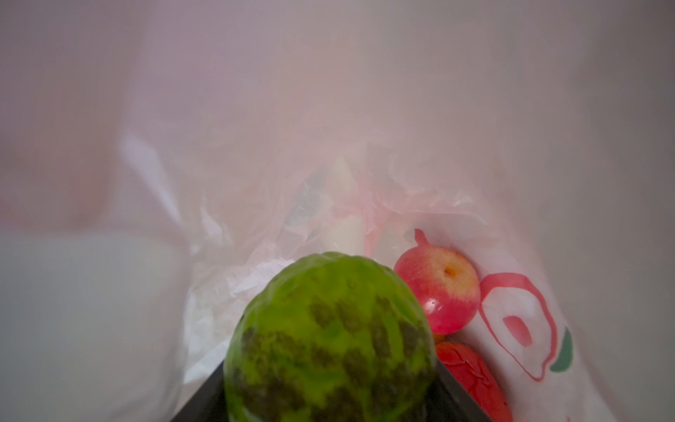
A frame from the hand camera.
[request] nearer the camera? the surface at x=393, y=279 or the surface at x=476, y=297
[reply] I'd say the surface at x=393, y=279.
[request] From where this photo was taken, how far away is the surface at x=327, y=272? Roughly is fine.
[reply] Approximately 73 mm.
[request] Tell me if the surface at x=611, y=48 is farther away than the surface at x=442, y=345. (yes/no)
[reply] No
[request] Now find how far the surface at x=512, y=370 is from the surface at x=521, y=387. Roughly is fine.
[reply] Roughly 11 mm in a straight line.
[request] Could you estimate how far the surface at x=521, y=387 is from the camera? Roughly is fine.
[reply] 167 mm, roughly.
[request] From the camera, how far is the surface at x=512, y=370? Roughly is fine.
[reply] That's 171 mm.
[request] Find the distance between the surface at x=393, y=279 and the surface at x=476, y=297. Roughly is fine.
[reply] Somewhere around 119 mm.
